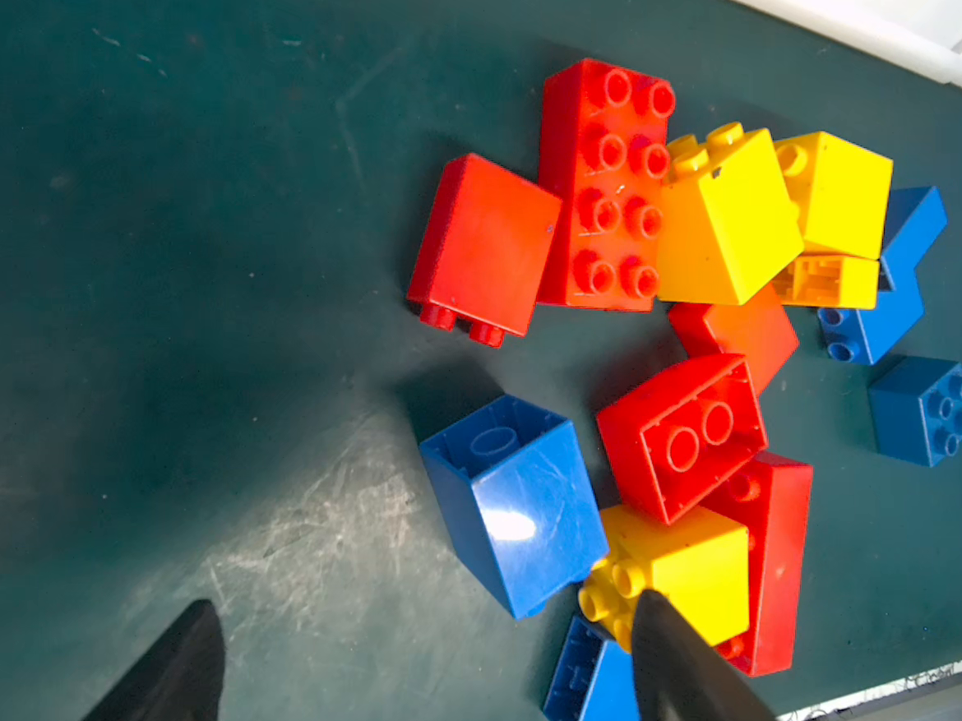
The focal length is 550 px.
To make the yellow lego at (732, 236) bump the blue lego at (507, 472) by a sideways shove, should the shove go leftward or rightward, as the camera sees it?
Leftward
Split the photo with one vertical cut so the blue lego at (507, 472) and the yellow lego at (732, 236) land in different parts: is the blue lego at (507, 472) in the left or right part?
Left
